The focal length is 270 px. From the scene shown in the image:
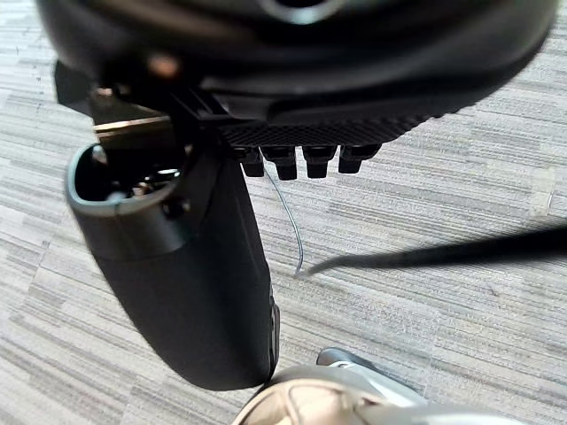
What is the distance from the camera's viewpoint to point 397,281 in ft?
1.685

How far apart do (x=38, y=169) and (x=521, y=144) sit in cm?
125.0

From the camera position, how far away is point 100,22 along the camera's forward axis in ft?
0.109

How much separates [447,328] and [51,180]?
106.5 centimetres

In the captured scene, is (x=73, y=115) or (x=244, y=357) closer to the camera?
(x=244, y=357)

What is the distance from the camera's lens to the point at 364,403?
0.276 ft

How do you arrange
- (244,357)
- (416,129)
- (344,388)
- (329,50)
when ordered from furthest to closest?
(416,129) > (344,388) > (244,357) > (329,50)

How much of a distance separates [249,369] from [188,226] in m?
0.041

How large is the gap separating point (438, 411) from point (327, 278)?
1.331ft

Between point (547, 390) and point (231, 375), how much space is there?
64.1cm

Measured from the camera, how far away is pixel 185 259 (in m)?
0.045

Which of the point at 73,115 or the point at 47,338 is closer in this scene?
the point at 47,338

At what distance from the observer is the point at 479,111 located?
22.51 inches

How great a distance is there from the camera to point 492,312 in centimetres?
48.3

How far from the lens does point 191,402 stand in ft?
1.735

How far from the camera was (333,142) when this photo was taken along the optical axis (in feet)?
0.201

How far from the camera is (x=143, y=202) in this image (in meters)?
0.039

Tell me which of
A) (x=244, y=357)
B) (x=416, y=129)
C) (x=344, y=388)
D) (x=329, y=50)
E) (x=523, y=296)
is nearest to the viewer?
(x=329, y=50)

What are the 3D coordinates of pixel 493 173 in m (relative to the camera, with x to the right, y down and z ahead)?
(0.411, -0.086, 0.532)

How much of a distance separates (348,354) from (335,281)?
0.432 ft

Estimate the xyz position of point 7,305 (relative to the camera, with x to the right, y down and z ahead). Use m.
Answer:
(-0.736, 0.231, 0.681)

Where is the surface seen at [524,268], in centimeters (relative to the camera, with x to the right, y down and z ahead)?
(43.5, 9.5, 48.8)
